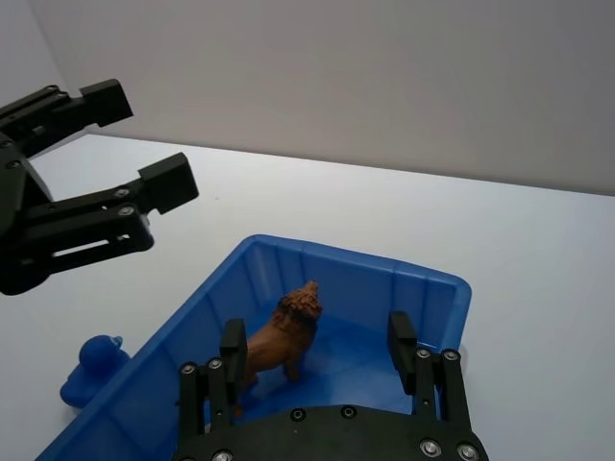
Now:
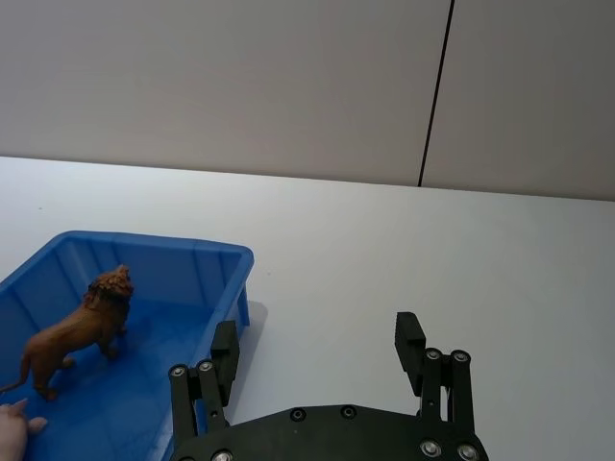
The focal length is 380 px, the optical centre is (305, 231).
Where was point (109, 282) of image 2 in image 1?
[301, 302]
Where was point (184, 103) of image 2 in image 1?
[362, 93]
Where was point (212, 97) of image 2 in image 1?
[395, 86]
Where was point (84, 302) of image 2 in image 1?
[272, 319]
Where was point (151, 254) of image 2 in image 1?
[341, 270]
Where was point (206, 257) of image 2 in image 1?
[407, 283]
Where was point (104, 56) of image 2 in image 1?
[285, 46]
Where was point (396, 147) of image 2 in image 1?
out of view
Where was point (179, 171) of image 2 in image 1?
[348, 167]
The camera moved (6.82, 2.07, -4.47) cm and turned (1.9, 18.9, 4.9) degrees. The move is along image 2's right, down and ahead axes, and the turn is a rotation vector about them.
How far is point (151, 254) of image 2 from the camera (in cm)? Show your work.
In image 1: (341, 270)
Lens distortion: small
Without the rotation = (341, 270) rotated by (-1.9, -18.9, -4.9) degrees = (218, 286)
Shift in x = 218 − 151 = 67 px
Pixels from centre = 218 − 305 = -87 px
Depth = (focal length × move right − pixels from centre × move ahead) / shift = (380 × 6.82 − (-87) × (-4.47)) / 67 = (2591.6 − 388.89) / 67 = 2202.71 / 67 = 32.9 cm
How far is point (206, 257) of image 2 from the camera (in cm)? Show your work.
In image 1: (407, 283)
Lens distortion: small
Without the rotation = (407, 283) rotated by (-1.9, -18.9, -4.9) degrees = (284, 291)
Shift in x = 284 − 206 = 78 px
Pixels from centre = 284 − 305 = -21 px
Depth = (focal length × move right − pixels from centre × move ahead) / shift = (380 × 6.82 − (-21) × (-4.47)) / 78 = (2591.6 − 93.87) / 78 = 2497.73 / 78 = 32.0 cm
